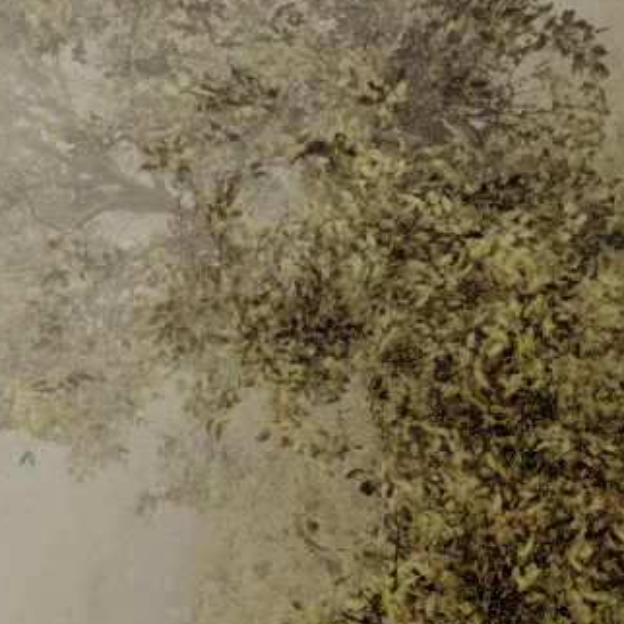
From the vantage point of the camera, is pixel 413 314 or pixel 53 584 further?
pixel 53 584

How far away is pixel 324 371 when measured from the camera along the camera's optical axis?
502cm

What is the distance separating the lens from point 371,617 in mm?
3179

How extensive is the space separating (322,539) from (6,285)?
6142 mm

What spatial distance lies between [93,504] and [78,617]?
11.2 ft

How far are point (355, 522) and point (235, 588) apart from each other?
3.08 meters

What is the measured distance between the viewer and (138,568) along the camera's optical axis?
47.4ft

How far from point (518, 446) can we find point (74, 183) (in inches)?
285

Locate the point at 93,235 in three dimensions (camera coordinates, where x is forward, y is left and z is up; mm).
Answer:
(7704, 2781, 994)

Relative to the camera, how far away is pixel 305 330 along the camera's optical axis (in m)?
4.79

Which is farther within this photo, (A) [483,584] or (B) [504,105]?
(B) [504,105]

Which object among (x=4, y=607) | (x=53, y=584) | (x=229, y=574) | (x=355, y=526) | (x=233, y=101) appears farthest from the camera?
(x=4, y=607)

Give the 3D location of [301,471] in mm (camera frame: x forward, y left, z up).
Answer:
(11310, 222, -2798)

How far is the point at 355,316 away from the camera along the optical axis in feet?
16.4

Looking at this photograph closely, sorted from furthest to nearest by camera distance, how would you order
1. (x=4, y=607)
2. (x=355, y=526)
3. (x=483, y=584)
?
(x=4, y=607)
(x=355, y=526)
(x=483, y=584)

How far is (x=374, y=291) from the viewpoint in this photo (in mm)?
5327

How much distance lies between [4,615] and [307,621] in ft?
55.1

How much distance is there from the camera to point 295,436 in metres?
4.47

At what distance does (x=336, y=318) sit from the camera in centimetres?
484

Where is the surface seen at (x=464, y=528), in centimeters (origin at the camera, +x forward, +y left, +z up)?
(412, -96, -136)

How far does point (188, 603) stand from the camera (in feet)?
39.9

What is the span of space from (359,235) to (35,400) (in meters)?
3.66

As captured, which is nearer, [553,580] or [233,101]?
[233,101]
